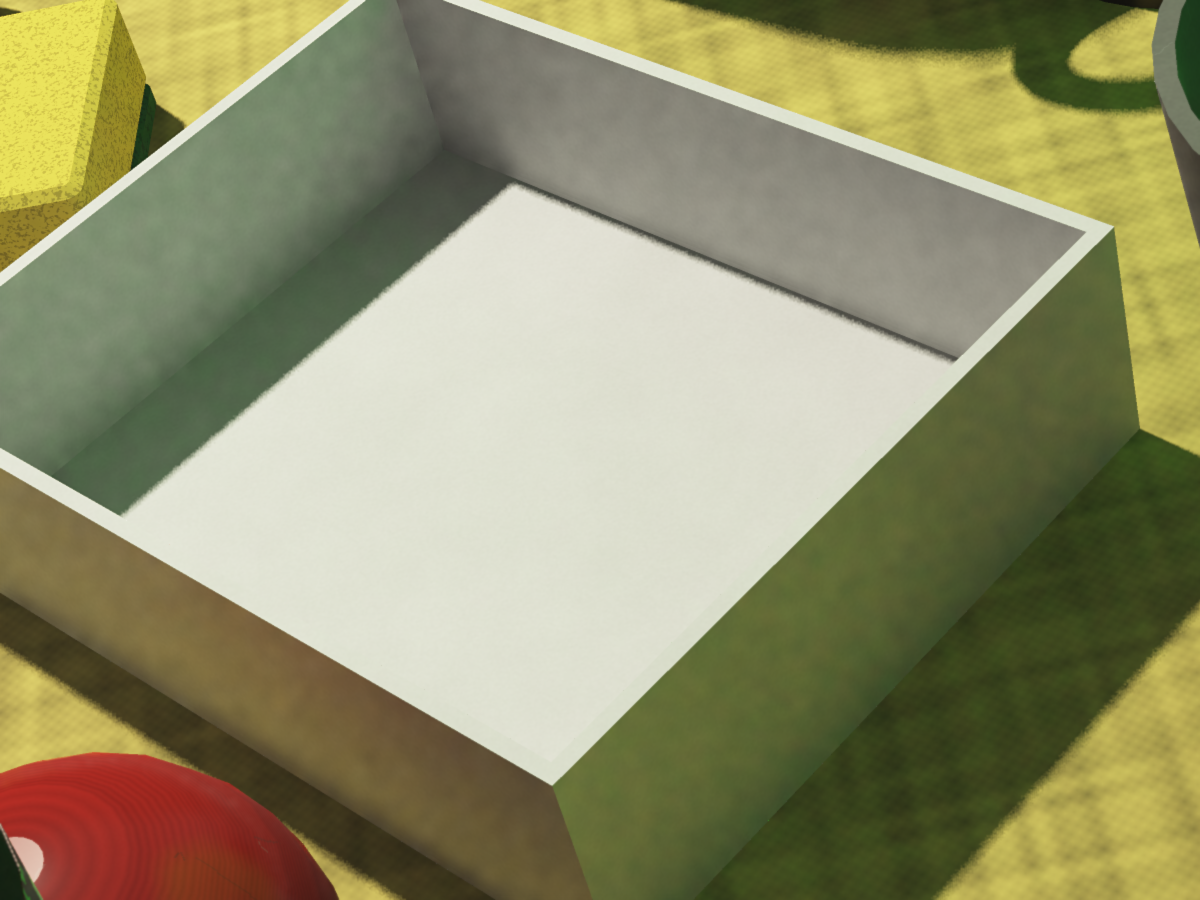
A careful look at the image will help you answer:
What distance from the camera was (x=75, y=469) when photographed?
1.779ft

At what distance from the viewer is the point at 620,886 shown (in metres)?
0.425

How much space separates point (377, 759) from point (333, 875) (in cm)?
2.6

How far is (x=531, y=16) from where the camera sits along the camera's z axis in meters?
0.624

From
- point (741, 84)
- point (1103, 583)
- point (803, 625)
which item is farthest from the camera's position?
point (741, 84)

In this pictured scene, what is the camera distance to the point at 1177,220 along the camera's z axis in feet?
1.738

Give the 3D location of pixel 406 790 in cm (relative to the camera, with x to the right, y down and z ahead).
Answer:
(-3.0, 5.2, 44.6)

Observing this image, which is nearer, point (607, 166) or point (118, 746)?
point (118, 746)

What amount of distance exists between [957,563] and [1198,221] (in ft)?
0.320

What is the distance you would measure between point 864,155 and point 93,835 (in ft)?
0.608

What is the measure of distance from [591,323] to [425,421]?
3.7cm

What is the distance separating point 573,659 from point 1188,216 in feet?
0.475

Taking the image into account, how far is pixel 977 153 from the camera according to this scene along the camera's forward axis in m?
0.557

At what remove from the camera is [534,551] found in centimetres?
49.9

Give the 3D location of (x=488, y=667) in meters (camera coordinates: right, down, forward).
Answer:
(-0.018, 0.036, 0.482)

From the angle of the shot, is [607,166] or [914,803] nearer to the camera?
[914,803]

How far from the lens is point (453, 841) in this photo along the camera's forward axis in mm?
446

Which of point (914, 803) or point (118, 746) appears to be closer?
point (914, 803)

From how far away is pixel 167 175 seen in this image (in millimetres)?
538

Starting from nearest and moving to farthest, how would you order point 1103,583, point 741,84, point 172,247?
point 1103,583
point 172,247
point 741,84

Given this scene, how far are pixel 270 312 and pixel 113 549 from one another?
106 millimetres

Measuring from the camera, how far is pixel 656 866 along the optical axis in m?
0.431

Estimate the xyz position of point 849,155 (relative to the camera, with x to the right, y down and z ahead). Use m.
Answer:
(0.042, -0.050, 0.495)
